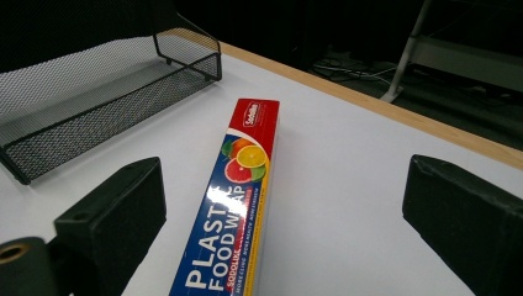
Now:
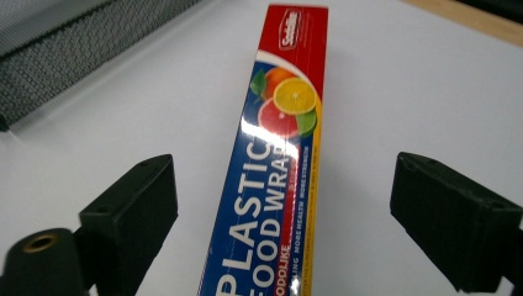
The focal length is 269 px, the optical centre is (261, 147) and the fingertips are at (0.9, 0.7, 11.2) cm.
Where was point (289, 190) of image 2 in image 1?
[242, 215]
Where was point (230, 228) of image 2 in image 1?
[199, 240]
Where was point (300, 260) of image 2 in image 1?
[247, 260]
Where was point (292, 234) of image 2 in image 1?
[242, 242]
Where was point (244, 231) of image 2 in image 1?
[209, 241]
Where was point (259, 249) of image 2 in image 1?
[219, 252]
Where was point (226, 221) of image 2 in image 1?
[197, 235]
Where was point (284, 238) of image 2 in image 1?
[236, 245]
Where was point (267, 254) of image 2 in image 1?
[224, 256]
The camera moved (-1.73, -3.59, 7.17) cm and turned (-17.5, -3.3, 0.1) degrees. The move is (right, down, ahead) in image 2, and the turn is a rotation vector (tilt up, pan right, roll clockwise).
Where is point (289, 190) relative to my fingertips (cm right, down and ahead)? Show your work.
Match in image 1: (242, 215)
Lens distortion: small
Corrected for the turn = (242, 215) rotated by (17.5, 3.3, -0.1) degrees = (258, 131)
Disparity in y = 131 - 190 = -59 px
Pixels from centre = 131 - 147 = -16 px
Depth = (focal length × move down - pixels from centre × move ahead) / disparity = (269 × (-3.59) - (-16) × 7.17) / (-59) = (-965.71 - (-114.72)) / (-59) = -850.99 / (-59) = 14.4 cm
Right of the camera = (x - centre x) × depth / focal length = (289 - 261) × 14.4 / 269 = 1.5 cm
Down from the camera = (y - centre y) × depth / focal length = (190 - 147) × 14.4 / 269 = 2.3 cm
From the fingertips = (right, down, depth) - fingertips = (1.5, 2.3, 14.4) - (0.9, 0.7, 11.2) = (0.6, 1.6, 3.2) cm
If I closed now, would that point be between the fingertips? no
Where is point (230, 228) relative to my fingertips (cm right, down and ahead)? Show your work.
Match in image 1: (199, 240)
Lens distortion: small
Corrected for the turn = (199, 240) rotated by (17.5, 3.3, -0.1) degrees = (218, 154)
Disparity in y = 154 - 228 = -74 px
Pixels from centre = 154 - 147 = 7 px
Depth = (focal length × move down - pixels from centre × move ahead) / disparity = (269 × (-3.59) - 7 × 7.17) / (-74) = (-965.71 - 50.19) / (-74) = -1015.9 / (-74) = 13.7 cm
Right of the camera = (x - centre x) × depth / focal length = (230 - 261) × 13.7 / 269 = -1.6 cm
Down from the camera = (y - centre y) × depth / focal length = (228 - 147) × 13.7 / 269 = 4.1 cm
From the fingertips = (right, down, depth) - fingertips = (-1.6, 4.1, 13.7) - (0.9, 0.7, 11.2) = (-2.5, 3.4, 2.5) cm
If I closed now, would that point be between the fingertips? no
